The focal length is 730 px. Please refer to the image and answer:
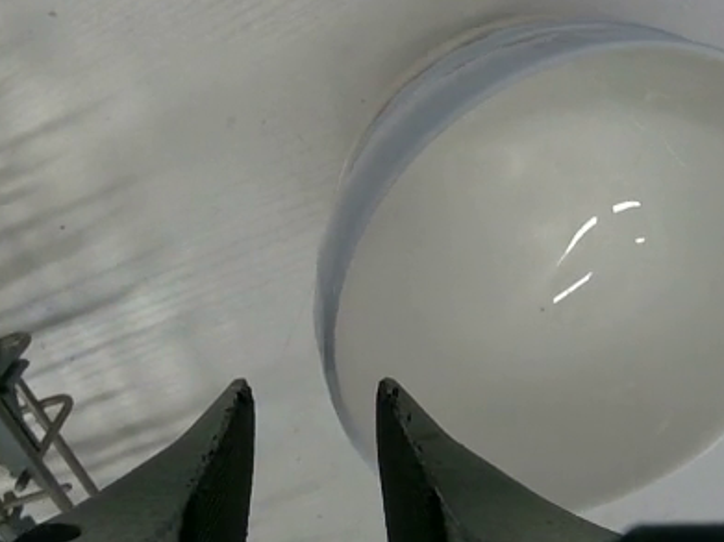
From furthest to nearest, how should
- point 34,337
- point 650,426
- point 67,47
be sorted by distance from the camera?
point 34,337 > point 67,47 > point 650,426

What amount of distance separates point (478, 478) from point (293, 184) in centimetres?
19.0

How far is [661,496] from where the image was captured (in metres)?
0.33

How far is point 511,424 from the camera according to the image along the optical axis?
8.24 inches

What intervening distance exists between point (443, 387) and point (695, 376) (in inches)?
2.68

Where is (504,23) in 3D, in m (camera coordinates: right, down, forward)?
(0.048, -0.083, 0.249)

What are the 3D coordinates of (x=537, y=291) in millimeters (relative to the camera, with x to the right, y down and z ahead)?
(54, 6, 229)

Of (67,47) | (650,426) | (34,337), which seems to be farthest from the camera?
(34,337)

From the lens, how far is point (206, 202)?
0.892 ft

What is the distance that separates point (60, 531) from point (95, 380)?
0.24 meters

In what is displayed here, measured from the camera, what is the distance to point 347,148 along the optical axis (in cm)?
26.5

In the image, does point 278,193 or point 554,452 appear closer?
point 554,452

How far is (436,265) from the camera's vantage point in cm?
22.0

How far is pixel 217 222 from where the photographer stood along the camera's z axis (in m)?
0.28

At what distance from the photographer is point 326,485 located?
325 millimetres

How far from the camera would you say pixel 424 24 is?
249 millimetres

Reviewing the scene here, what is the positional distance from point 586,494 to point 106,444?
21.2 cm

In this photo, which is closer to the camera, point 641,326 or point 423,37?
point 641,326

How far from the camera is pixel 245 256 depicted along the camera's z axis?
28.1 cm

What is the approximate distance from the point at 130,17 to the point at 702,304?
7.91 inches

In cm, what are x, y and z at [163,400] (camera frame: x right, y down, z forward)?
(-8.5, 5.6, 30.7)

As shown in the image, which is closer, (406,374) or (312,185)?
(406,374)

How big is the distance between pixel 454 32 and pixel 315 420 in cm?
16.6
